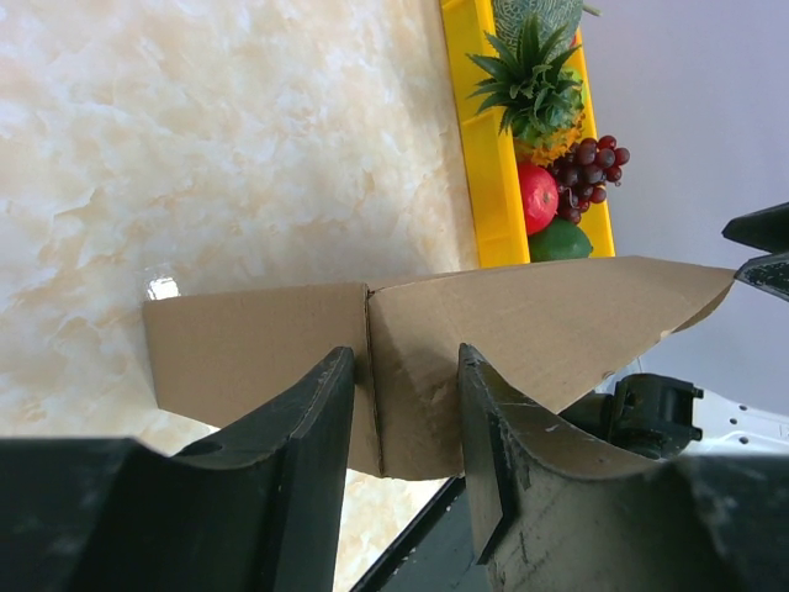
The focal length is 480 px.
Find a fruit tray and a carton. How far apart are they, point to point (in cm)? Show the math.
Fruit tray: at (488, 151), depth: about 48.5 cm
Carton: at (557, 326), depth: about 19.0 cm
Gap in the image plane: about 16.1 cm
Depth gap = 48.5 - 19.0 = 29.5 cm
Total distance = sqrt(gap in the image plane^2 + depth gap^2) = sqrt(16.1^2 + 29.5^2) = 33.6 cm
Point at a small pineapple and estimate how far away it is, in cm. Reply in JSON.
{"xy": [530, 83], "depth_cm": 41.1}
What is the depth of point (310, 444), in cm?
8.3
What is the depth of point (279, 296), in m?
0.177
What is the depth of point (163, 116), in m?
0.290
